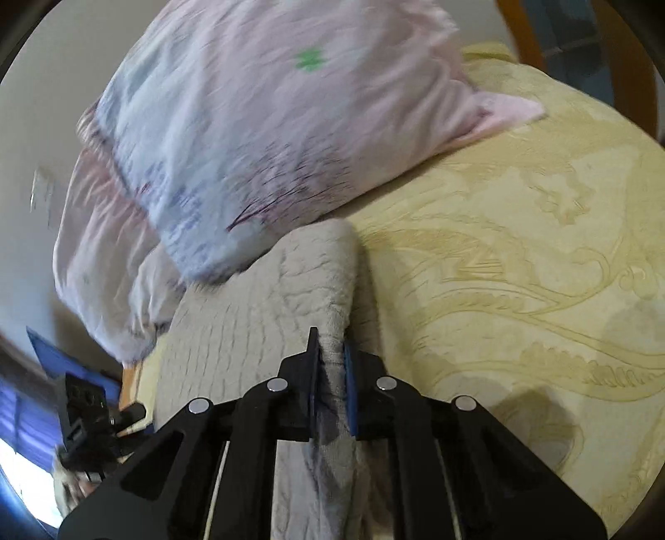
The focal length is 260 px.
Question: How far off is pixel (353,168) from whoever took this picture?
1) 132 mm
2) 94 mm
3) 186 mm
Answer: 3) 186 mm

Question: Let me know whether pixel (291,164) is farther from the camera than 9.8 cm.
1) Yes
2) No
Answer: 1) Yes

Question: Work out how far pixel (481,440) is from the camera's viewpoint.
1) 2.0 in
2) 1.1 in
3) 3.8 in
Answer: 1) 2.0 in

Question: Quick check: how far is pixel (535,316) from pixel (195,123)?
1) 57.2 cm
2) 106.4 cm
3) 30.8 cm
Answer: 3) 30.8 cm

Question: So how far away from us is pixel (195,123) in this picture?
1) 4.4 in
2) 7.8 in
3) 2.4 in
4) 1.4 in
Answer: 2) 7.8 in

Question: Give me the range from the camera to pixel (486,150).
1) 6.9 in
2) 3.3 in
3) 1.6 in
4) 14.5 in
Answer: 1) 6.9 in

